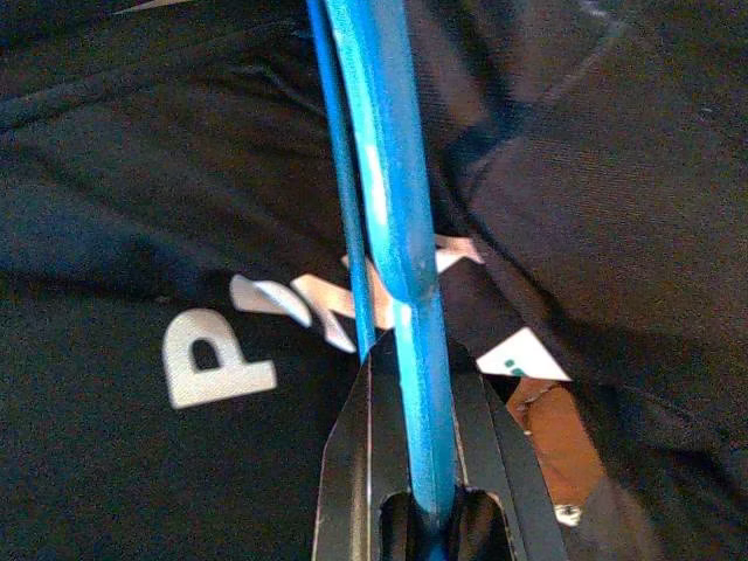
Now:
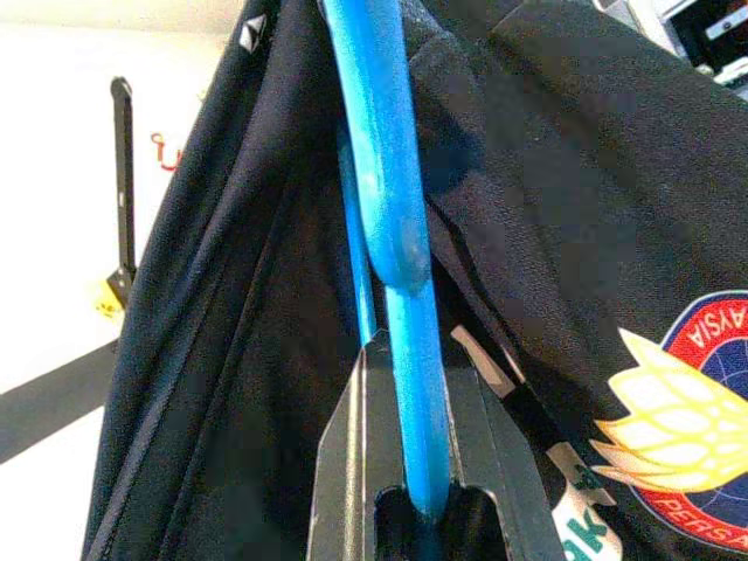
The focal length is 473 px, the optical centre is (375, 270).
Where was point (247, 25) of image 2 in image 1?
out of view
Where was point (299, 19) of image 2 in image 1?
out of view
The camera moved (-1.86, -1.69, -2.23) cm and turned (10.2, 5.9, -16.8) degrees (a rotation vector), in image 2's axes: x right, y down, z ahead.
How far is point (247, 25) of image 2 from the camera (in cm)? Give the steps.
In image 1: out of view, so can't triangulate
Depth by eye ≈ 9.0 cm
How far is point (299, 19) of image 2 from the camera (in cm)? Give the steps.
In image 1: out of view, so can't triangulate
Depth by eye ≈ 9.0 cm
